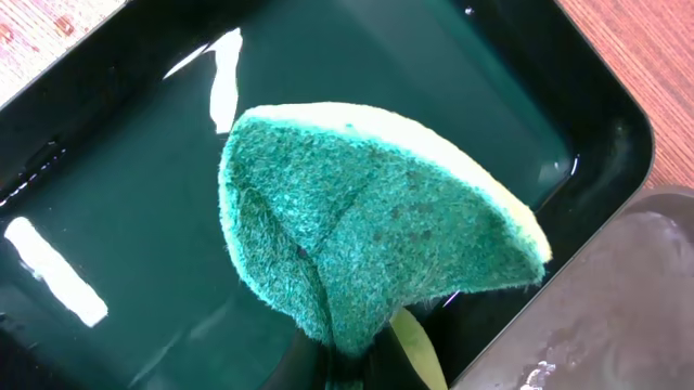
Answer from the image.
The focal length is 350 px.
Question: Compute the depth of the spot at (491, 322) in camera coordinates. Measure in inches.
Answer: About 5.8 in.

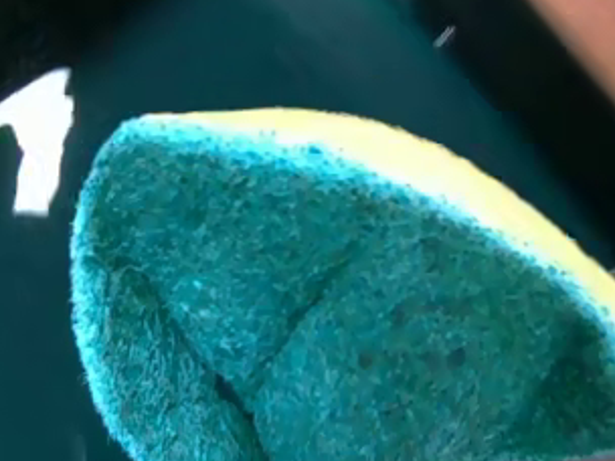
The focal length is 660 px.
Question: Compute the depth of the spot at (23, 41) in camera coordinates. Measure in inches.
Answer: About 7.1 in.

